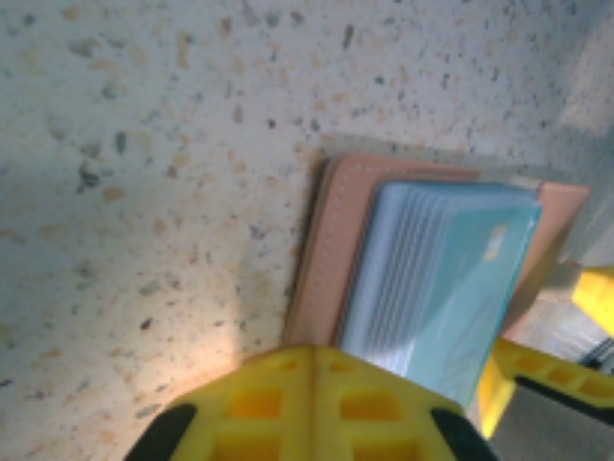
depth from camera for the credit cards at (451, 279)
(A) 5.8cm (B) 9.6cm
B
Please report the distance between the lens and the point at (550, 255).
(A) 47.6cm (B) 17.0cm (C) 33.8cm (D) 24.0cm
B
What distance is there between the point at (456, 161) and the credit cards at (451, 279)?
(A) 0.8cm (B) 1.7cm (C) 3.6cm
C
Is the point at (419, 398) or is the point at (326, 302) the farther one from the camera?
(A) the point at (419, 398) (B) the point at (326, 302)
B
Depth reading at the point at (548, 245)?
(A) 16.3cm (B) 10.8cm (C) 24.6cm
A
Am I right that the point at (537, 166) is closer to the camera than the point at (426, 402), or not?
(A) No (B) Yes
A
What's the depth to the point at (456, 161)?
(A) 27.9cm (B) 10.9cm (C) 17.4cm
B
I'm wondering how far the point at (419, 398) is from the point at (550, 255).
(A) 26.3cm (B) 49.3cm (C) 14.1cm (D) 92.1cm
C
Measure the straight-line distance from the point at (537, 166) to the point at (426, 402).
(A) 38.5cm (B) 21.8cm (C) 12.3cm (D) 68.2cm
C
